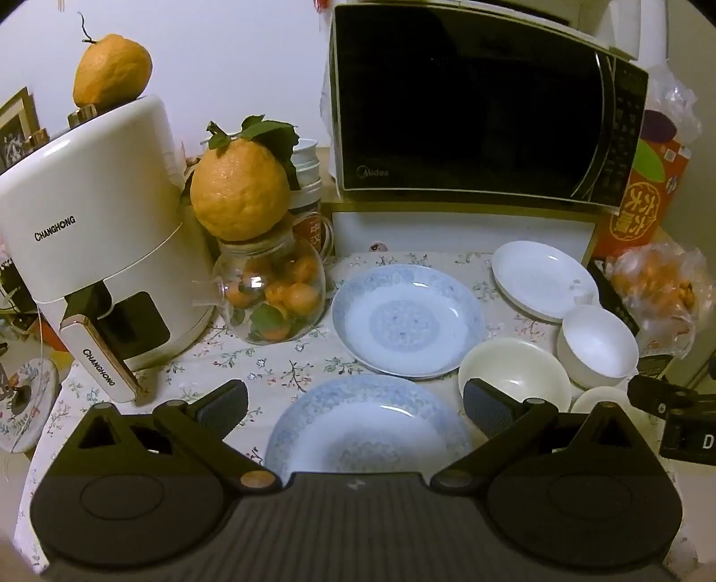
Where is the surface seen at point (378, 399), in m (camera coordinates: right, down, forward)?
(0.023, 0.096, 0.324)

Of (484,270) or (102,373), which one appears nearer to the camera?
(102,373)

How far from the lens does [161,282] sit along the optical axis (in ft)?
1.021

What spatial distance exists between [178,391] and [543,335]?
452mm

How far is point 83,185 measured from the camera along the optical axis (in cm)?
20.6

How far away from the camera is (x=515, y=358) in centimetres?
32.3

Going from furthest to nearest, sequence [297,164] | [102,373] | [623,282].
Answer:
[623,282] → [297,164] → [102,373]

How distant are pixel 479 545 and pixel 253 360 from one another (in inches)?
13.65

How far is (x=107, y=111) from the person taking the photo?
23.8 centimetres

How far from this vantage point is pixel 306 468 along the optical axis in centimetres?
27.2

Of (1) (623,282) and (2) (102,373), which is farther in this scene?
(1) (623,282)

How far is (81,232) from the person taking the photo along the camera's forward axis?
225mm

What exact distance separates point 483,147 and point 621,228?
512 mm

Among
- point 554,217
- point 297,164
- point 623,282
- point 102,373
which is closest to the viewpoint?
point 102,373

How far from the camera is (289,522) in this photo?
4.7 cm

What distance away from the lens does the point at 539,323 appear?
1.293 feet

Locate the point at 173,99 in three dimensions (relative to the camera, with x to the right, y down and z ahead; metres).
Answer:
(-0.415, -0.468, 0.570)

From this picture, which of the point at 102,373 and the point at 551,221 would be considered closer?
the point at 102,373

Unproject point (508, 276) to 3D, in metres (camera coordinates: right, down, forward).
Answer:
(0.233, -0.042, 0.467)

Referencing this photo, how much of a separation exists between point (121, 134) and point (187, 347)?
0.263 m

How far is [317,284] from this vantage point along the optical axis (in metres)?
0.394

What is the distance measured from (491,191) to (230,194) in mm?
334

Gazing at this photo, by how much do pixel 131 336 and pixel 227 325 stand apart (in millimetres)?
121
